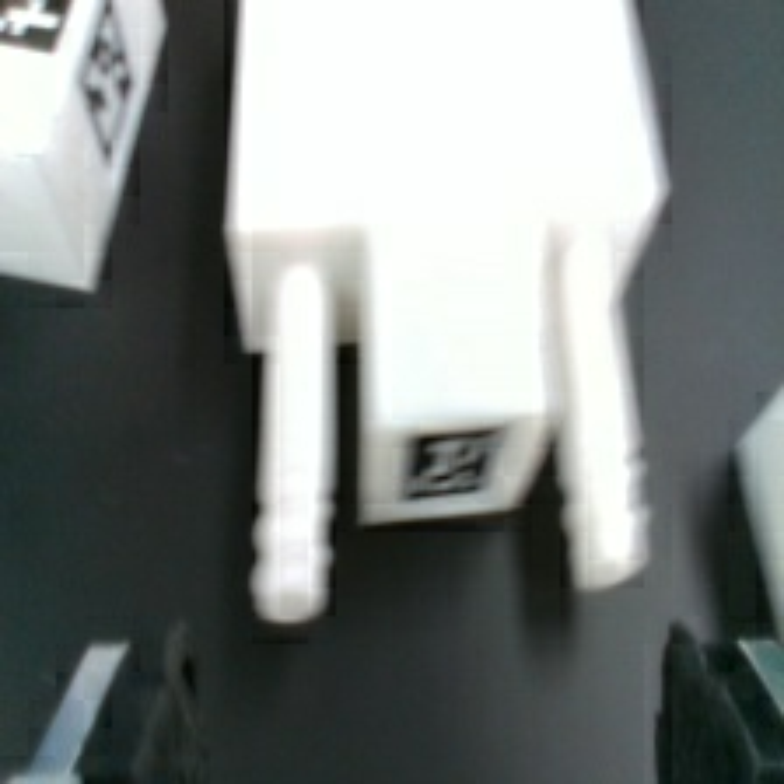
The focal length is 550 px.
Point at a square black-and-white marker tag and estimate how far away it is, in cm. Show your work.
Pixel: (449, 467)
Edge pixels: (407, 468), (491, 459)
Apparent size = √((491 − 407)² + (468 − 459)²) = 84 px
Physical size ≈ 1.9 cm
Distance = focal length × physical size / apparent size = 550 × 1.9 / 84 = 12.4 cm
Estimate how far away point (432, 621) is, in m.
0.133
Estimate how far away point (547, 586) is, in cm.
13.7
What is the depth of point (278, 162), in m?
0.130
